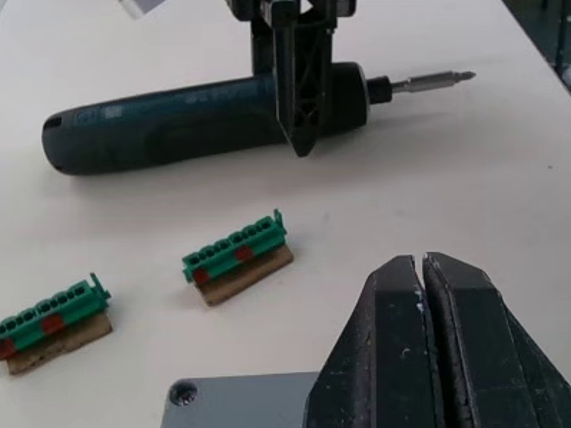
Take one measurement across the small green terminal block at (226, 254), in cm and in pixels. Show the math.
Actual span ≈ 4.6 cm
Endpoints: (184, 276), (283, 226)
Span in pixels = √((283 − 184)² + (276 − 226)²) = 111 px
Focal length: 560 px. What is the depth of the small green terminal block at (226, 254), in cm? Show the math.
Depth = focal length × actual span ÷ span in pixels = 560 × 4.6 ÷ 111 = 23.2 cm
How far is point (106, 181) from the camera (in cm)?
29.8
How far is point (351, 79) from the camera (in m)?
0.289
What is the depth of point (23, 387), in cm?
21.6
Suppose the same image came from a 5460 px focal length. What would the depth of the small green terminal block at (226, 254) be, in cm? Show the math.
Depth = focal length × actual span ÷ span in pixels = 5460 × 4.6 ÷ 111 = 226.3 cm
